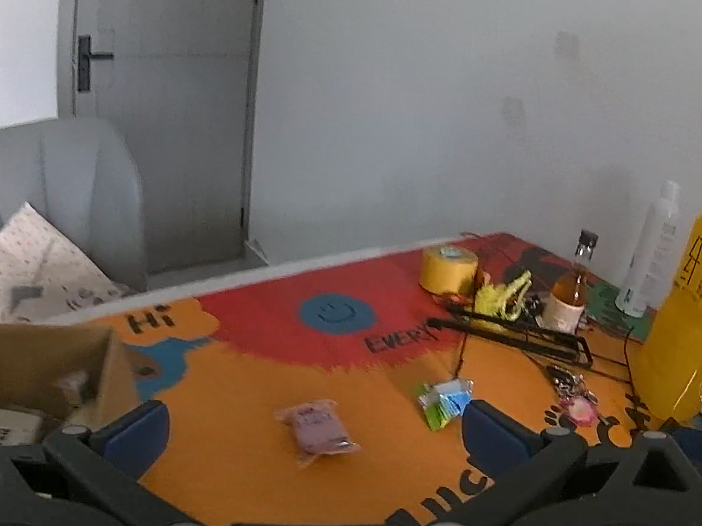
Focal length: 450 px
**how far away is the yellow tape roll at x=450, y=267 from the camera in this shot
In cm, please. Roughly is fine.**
58 centimeters.

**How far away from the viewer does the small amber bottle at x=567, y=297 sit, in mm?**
It's roughly 515 millimeters from the lens.

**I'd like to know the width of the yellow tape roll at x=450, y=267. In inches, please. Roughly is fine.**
It measures about 3 inches.

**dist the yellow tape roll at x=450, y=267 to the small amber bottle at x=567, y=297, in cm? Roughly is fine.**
I'd say 16 centimeters.

